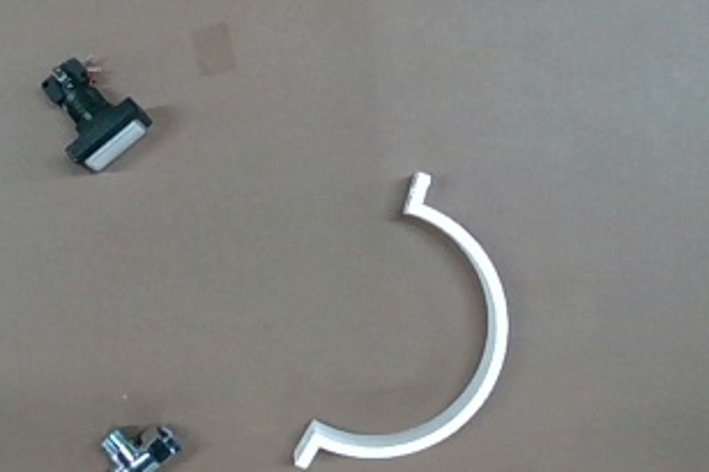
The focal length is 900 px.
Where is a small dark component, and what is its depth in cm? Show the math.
Location: (107, 127)
Endpoints: (48, 75), (123, 150)
Size in the image = √((123 − 48)² + (150 − 75)²) = 106 px
Actual size ≈ 6.6 cm
Distance from the camera = focal length × actual size ÷ size in the image = 900 × 6.6 ÷ 106 = 56.0 cm
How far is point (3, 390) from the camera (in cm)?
57.1
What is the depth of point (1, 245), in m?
0.564
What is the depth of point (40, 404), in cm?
57.1
